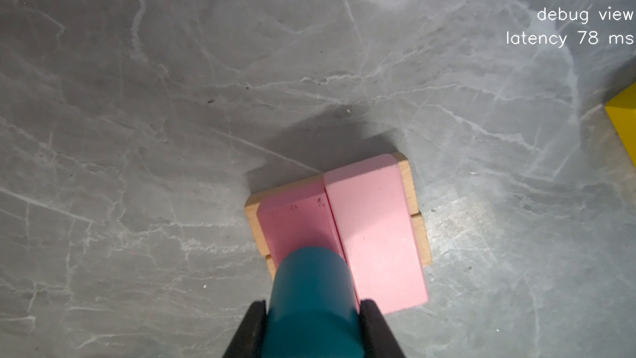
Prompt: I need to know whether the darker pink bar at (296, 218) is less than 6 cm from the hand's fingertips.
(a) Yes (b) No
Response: (a)

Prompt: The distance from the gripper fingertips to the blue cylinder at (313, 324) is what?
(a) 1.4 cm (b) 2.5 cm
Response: (a)

